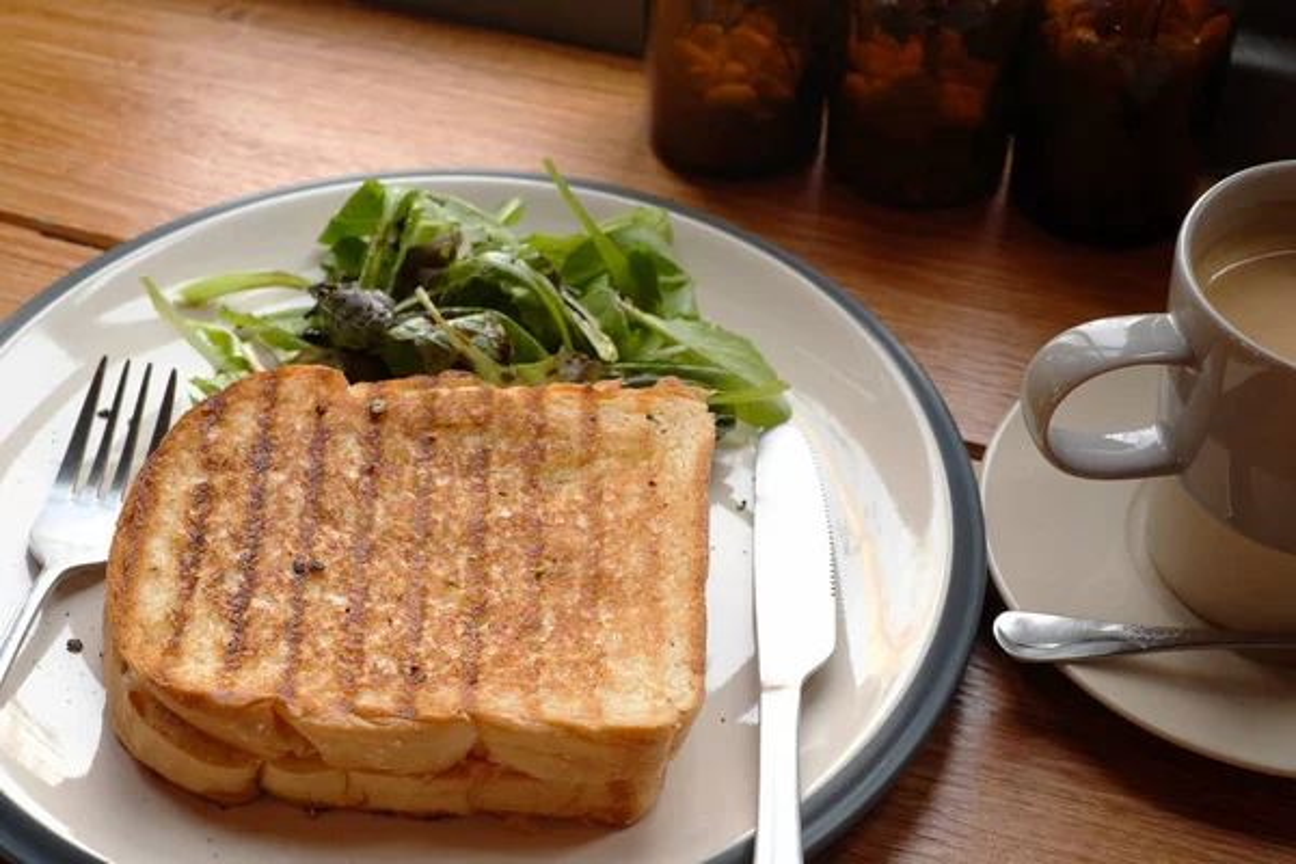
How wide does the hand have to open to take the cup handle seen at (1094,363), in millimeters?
It's about 37 mm across.

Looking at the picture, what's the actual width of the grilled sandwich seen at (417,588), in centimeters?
14 cm or so.

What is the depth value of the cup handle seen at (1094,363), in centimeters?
The cup handle seen at (1094,363) sits about 46 cm away.

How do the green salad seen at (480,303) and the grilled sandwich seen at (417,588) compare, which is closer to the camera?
The closer one is the grilled sandwich.

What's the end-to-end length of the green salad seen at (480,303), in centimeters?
Maybe 17 cm.

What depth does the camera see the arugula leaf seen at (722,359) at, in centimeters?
Somewhere near 55 cm.

